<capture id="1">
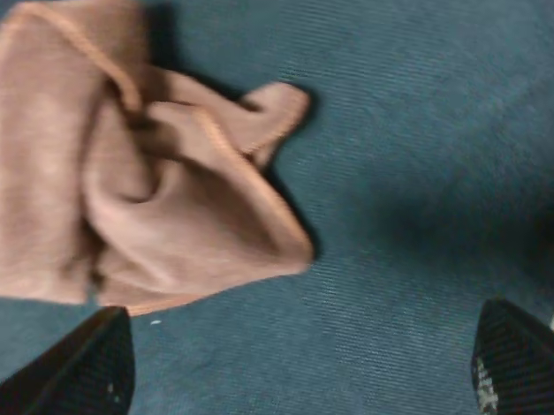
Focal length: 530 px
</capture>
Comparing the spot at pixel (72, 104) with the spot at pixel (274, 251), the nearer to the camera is the spot at pixel (72, 104).
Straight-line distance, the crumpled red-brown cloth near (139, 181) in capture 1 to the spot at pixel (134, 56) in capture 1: 50 millimeters.
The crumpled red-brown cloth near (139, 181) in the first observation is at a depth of 203 millimeters.
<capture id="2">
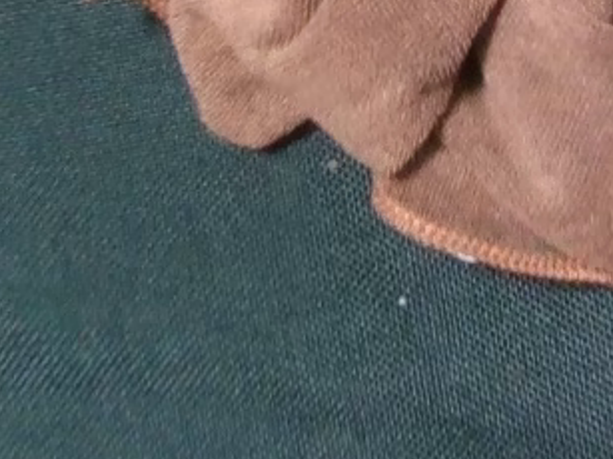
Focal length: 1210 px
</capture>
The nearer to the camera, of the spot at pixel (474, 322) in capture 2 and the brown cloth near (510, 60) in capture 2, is the brown cloth near (510, 60) in capture 2.
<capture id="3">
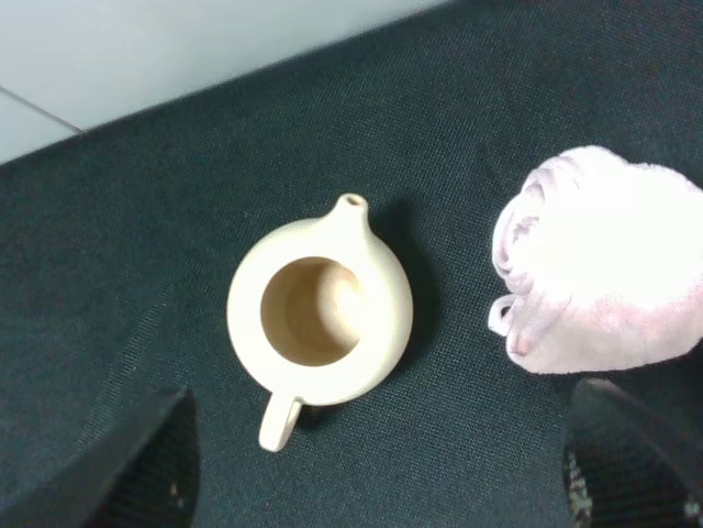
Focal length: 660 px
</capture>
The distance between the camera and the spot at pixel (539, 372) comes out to 313 millimeters.
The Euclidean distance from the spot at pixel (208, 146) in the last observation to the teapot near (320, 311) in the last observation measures 105 millimeters.
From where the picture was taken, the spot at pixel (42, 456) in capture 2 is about 310 millimeters away.
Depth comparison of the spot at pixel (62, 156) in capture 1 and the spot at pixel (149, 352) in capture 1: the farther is the spot at pixel (149, 352) in capture 1.
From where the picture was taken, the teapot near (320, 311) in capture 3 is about 344 millimeters away.
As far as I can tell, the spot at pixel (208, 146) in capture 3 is 352 millimeters from the camera.
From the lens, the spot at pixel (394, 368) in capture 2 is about 303 millimeters away.
